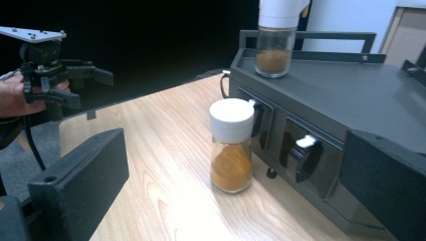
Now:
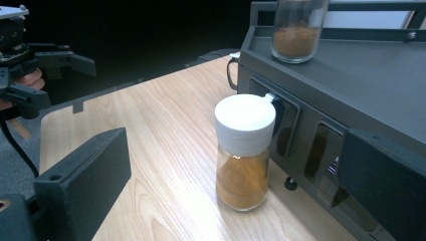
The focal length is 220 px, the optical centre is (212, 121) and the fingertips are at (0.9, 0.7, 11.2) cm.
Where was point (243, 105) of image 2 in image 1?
[231, 104]
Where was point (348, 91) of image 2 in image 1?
[312, 98]
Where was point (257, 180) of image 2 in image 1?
[242, 164]
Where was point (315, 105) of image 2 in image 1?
[285, 107]
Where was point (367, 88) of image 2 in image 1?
[327, 96]
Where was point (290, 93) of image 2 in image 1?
[267, 99]
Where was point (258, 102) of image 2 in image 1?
[243, 103]
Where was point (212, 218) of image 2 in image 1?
[207, 199]
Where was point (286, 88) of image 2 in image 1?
[264, 95]
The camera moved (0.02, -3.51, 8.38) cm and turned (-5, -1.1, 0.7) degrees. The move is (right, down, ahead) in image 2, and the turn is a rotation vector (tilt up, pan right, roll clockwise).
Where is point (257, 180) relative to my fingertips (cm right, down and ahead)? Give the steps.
Same point in image 1: (242, 164)
Lens distortion: small
With the camera's turn undone = (242, 164) rotated by (5, 1.1, -0.7) degrees = (246, 144)
Disparity in y = 144 - 180 = -36 px
Pixels from centre = 144 - 121 = 23 px
Depth = (focal length · move down - pixels from centre · move ahead) / disparity = (220 · (-3.51) - 23 · 8.38) / (-36) = (-772.2 - 192.74) / (-36) = -964.94 / (-36) = 26.8 cm
Right of the camera = (x - centre x) · depth / focal length = (257 - 212) · 26.8 / 220 = 5.5 cm
Down from the camera = (y - centre y) · depth / focal length = (180 - 121) · 26.8 / 220 = 7.2 cm
Offset = (right, down, depth) - fingertips = (5.5, 7.2, 26.8) - (0.9, 0.7, 11.2) = (4.6, 6.5, 15.6) cm
Would the fingertips close on that exact spot? no
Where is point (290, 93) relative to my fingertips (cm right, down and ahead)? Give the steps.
Same point in image 1: (267, 99)
Lens distortion: small
With the camera's turn undone = (267, 99) rotated by (5, 1.1, -0.7) degrees = (272, 79)
Disparity in x = 272 - 290 = -18 px
Pixels from centre = 272 - 212 = 60 px
Depth = (focal length · move right - pixels from centre · move ahead) / disparity = (220 · 0.02 - 60 · 8.38) / (-18) = (4.4 - 502.8) / (-18) = -498.4 / (-18) = 27.7 cm
Right of the camera = (x - centre x) · depth / focal length = (290 - 212) · 27.7 / 220 = 9.8 cm
Down from the camera = (y - centre y) · depth / focal length = (93 - 121) · 27.7 / 220 = -3.5 cm
Offset = (right, down, depth) - fingertips = (9.8, -3.5, 27.7) - (0.9, 0.7, 11.2) = (8.9, -4.2, 16.5) cm
Would the fingertips close on that exact spot? no
